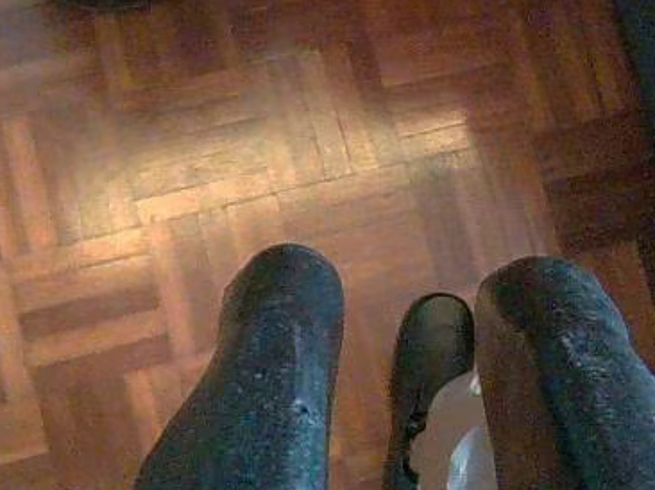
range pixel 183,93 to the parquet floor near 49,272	20.2 cm
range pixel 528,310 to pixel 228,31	64.3 cm
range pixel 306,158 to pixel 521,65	22.4 cm
